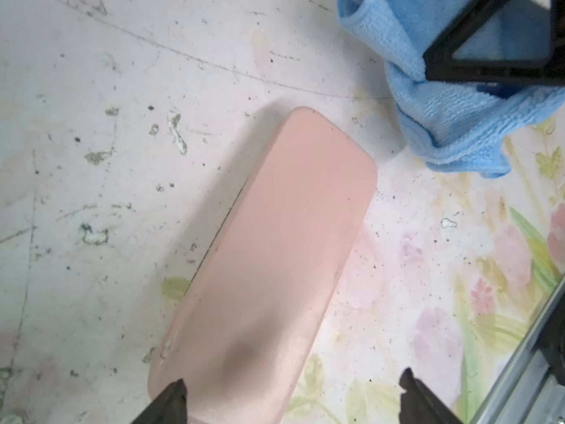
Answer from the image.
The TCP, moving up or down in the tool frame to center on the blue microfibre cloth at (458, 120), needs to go 0.075 m up.
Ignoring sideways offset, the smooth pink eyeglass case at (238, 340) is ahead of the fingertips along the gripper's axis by 0.037 m.
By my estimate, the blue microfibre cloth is 0.151 m from the camera.
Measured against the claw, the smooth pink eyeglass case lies left.
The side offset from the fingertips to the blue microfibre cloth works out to 0.089 m to the right.
